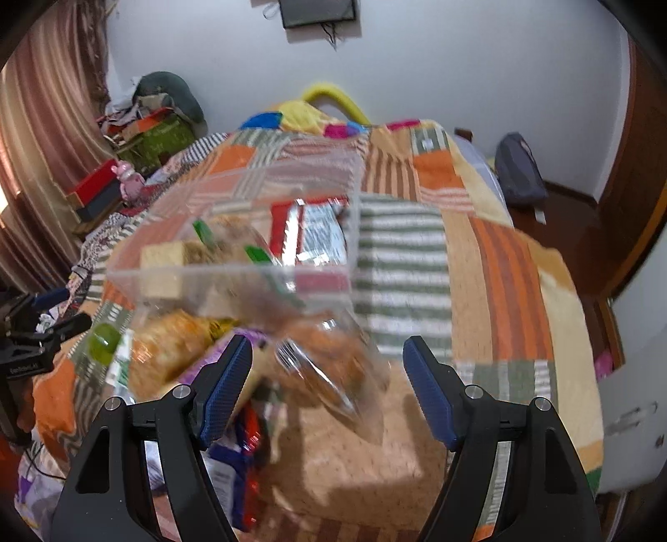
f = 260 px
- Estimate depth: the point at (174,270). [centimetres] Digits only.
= 17.2
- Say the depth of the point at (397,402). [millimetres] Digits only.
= 155
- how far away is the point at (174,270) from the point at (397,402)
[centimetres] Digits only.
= 18.7
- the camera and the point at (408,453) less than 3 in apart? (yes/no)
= No
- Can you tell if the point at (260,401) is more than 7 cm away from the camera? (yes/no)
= Yes
